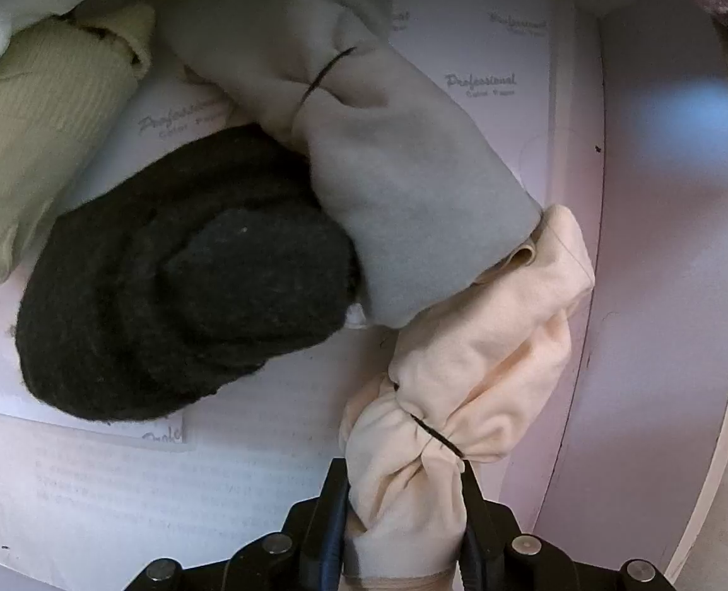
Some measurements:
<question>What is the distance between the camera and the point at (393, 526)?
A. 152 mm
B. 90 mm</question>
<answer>B</answer>
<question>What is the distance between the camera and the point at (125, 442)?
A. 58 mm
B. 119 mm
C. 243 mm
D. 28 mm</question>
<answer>B</answer>
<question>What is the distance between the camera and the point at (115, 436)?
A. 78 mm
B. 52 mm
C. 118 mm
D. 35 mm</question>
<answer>C</answer>
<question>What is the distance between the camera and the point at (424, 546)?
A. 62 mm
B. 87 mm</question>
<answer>B</answer>
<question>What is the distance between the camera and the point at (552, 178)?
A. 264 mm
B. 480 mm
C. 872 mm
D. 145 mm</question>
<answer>D</answer>
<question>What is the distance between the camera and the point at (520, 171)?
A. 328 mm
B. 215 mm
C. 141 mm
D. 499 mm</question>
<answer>C</answer>
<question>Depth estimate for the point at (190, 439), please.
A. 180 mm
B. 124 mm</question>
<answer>B</answer>
